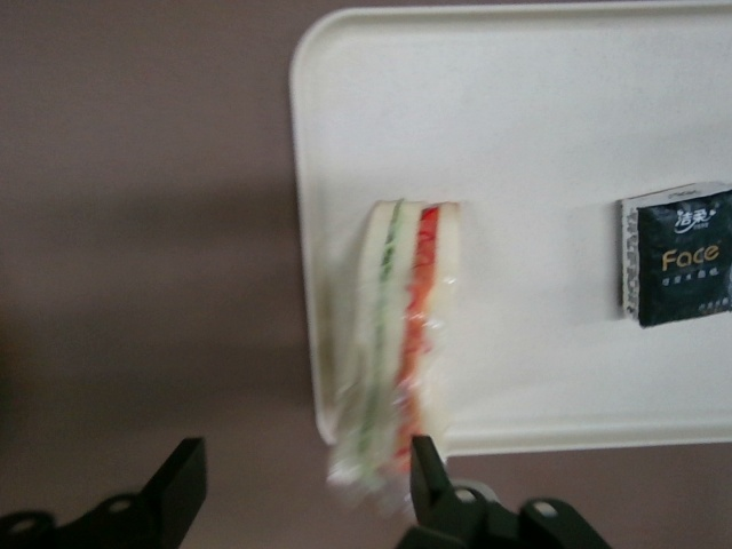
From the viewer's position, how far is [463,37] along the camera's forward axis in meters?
0.235

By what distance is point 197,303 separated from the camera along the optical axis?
276 millimetres

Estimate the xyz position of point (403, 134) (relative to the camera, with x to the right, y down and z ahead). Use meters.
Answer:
(0.019, -0.082, 0.249)

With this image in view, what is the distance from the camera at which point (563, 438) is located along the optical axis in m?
0.314

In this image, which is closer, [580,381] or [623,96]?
[623,96]

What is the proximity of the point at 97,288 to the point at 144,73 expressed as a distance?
0.130 metres

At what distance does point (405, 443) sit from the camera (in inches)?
8.46

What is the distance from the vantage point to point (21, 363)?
0.285 m

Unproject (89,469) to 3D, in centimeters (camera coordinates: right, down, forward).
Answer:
(-19.8, 13.4, 31.2)

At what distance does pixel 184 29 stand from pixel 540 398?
31.0 cm

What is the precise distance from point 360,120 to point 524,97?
3.60 inches

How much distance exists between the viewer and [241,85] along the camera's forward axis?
239 mm

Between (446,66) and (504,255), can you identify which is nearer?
(446,66)

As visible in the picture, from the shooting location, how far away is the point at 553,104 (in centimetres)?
24.6

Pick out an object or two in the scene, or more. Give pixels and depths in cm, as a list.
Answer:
- brown table (137, 229): 26.1 cm
- sandwich (400, 343): 21.2 cm
- tray (538, 138): 25.1 cm

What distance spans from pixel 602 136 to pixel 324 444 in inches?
10.38

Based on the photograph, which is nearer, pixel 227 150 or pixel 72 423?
pixel 227 150

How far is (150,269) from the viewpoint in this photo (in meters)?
0.268
